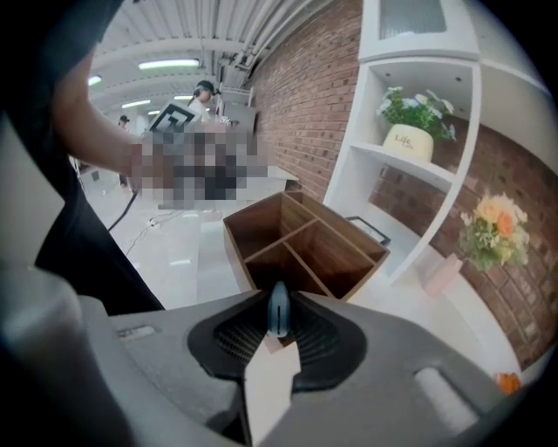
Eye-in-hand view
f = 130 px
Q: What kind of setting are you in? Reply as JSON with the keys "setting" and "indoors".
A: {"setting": "large room with ceiling lights", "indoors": true}
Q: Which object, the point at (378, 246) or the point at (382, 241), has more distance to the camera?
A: Farther: the point at (382, 241)
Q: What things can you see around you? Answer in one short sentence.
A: I can see a wooden box with compartments, white shelves, a potted plant, a bunch of flowers, a brick wall and some people.
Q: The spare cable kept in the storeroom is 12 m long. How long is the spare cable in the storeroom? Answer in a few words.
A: It's 12 m long.
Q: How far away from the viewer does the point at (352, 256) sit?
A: The depth is 138 mm.
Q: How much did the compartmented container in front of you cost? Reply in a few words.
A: I can't tell from a photo.
